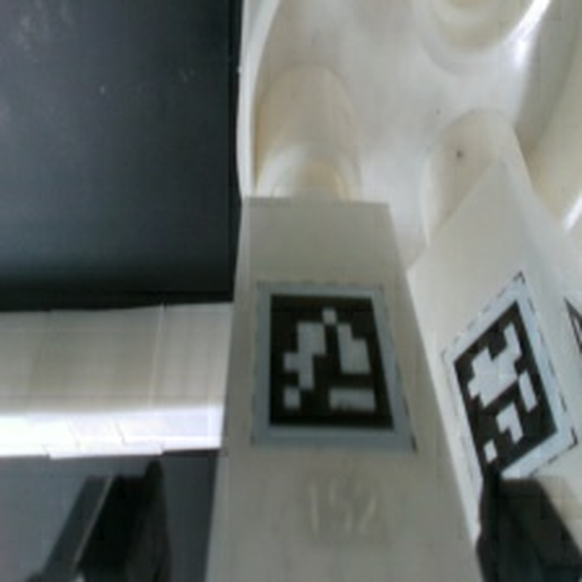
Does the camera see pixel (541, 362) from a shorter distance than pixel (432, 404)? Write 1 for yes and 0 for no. 0
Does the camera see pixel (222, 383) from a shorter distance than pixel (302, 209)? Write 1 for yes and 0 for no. 0
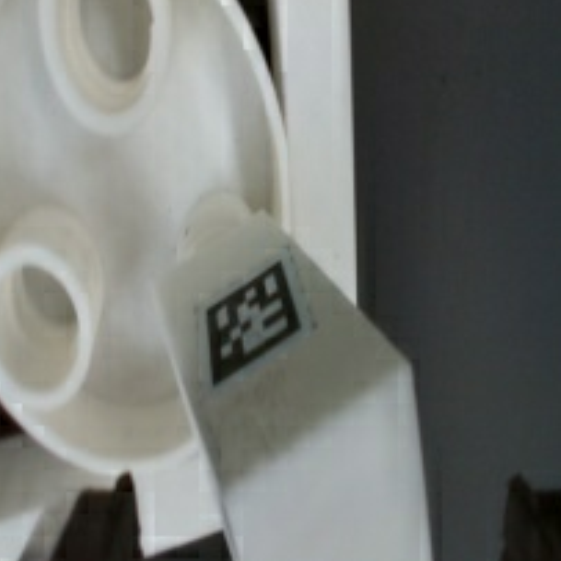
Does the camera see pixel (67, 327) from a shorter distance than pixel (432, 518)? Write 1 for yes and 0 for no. 1
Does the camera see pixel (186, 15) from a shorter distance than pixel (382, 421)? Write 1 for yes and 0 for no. 0
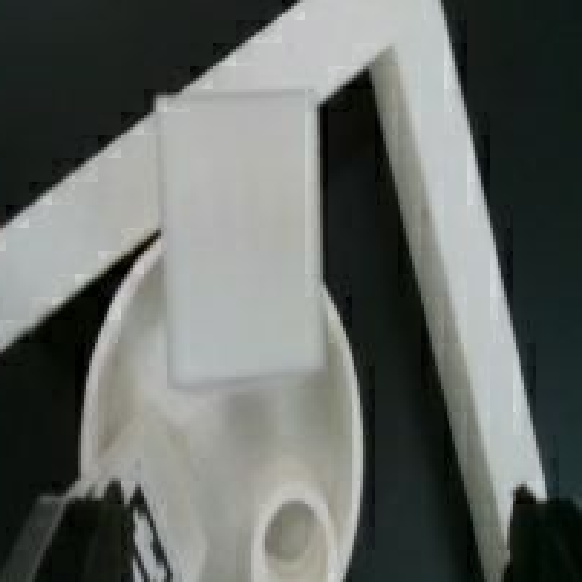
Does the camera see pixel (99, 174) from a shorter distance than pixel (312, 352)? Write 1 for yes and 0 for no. 0
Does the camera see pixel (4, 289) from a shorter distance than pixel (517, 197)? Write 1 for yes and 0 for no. 1
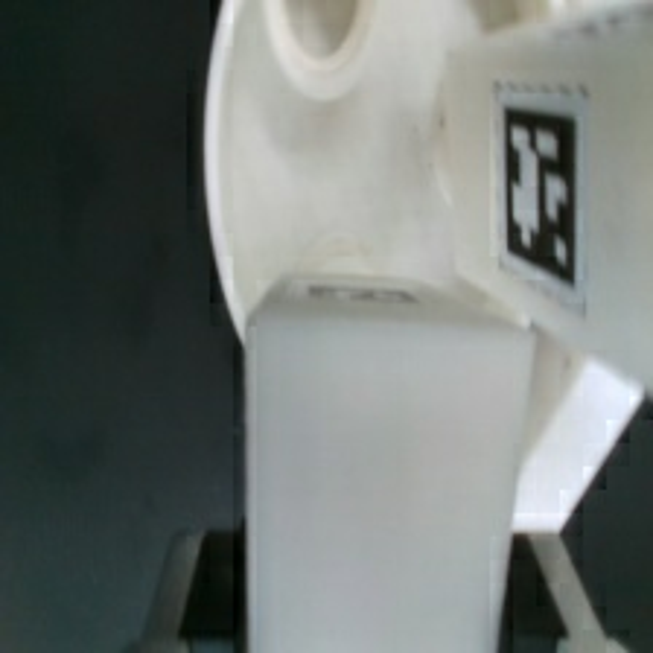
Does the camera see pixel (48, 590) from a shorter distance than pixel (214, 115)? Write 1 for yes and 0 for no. 0
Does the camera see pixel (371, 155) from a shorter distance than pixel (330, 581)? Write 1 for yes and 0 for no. 0
